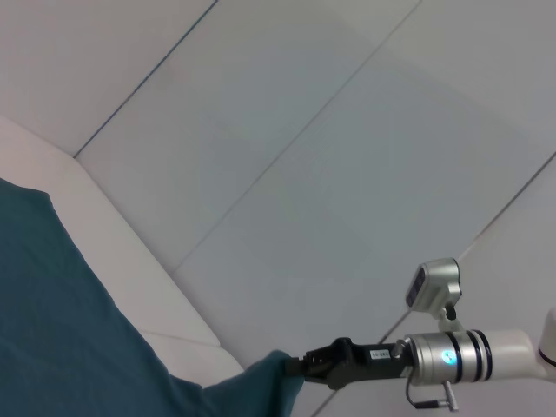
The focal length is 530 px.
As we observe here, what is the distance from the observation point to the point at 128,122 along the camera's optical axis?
1.187 metres

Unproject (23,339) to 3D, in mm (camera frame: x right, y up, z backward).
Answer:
(-225, -115, -482)

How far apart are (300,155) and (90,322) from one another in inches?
21.37

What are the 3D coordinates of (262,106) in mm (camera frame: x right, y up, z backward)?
(-20, 217, -1081)

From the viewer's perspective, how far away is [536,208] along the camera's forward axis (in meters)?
0.830

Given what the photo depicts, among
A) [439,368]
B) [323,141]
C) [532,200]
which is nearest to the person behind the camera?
[439,368]

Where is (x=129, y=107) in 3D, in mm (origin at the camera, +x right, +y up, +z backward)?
(-320, 236, -1194)

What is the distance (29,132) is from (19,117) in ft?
0.123

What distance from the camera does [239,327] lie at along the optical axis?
96.1 cm

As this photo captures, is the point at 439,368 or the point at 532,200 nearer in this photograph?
the point at 439,368

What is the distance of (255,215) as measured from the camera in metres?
1.022

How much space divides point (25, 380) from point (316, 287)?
56.8cm

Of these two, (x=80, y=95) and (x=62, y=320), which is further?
(x=80, y=95)

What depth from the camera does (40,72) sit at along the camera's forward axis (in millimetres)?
1026

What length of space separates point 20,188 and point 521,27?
853mm

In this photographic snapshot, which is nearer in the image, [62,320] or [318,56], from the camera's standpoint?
[62,320]

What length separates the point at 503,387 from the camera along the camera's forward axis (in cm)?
77.3

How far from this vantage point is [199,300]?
39.72 inches

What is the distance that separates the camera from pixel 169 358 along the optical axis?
27.89 inches

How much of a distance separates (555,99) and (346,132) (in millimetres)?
347

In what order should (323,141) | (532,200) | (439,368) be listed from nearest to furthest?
1. (439,368)
2. (532,200)
3. (323,141)

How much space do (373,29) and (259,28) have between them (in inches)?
9.69

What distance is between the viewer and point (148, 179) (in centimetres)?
113.8
